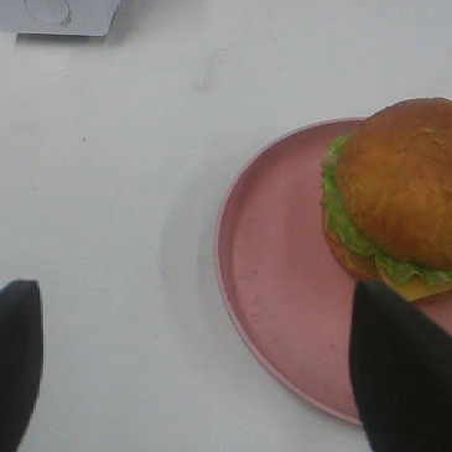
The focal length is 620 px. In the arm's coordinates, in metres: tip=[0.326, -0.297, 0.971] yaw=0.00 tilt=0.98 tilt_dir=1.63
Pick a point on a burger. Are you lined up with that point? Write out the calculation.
Burger: at (427, 201)
Going straight down, the gripper lands: below the image
Error right in the image ~ 0.103 m
Error up in the image ~ 0.114 m
Image right, in the arm's axes = (cos(yaw), sin(yaw)) = (cos(0.00), sin(0.00)) = (1.000, 0.000)
Image up, in the arm's axes = (-sin(yaw), cos(yaw)) = (0.000, 1.000)
Move = error right * image right + error up * image up = 0.103 * (1.000, 0.000) + 0.114 * (0.000, 1.000) = (0.103, 0.114) m
New position = tip + move = (0.326, -0.297) + (0.103, 0.114) = (0.429, -0.183) m
Length of the move = sqrt(0.103**2 + 0.114**2) = 0.154 m
Lined up (within 0.02 m)? 0.154 >= 0.02, so no
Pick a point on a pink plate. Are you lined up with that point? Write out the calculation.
Pink plate: at (287, 291)
Going straight down, the gripper lands: below the image
Error right in the image ~ 0.039 m
Error up in the image ~ 0.106 m
Image right, in the arm's axes = (cos(yaw), sin(yaw)) = (cos(0.00), sin(0.00)) = (1.000, 0.000)
Image up, in the arm's axes = (-sin(yaw), cos(yaw)) = (0.000, 1.000)
Move = error right * image right + error up * image up = 0.039 * (1.000, 0.000) + 0.106 * (0.000, 1.000) = (0.039, 0.106) m
New position = tip + move = (0.326, -0.297) + (0.039, 0.106) = (0.365, -0.191) m
Length of the move = sqrt(0.039**2 + 0.106**2) = 0.113 m
Lined up (within 0.02 m)? 0.113 >= 0.02, so no
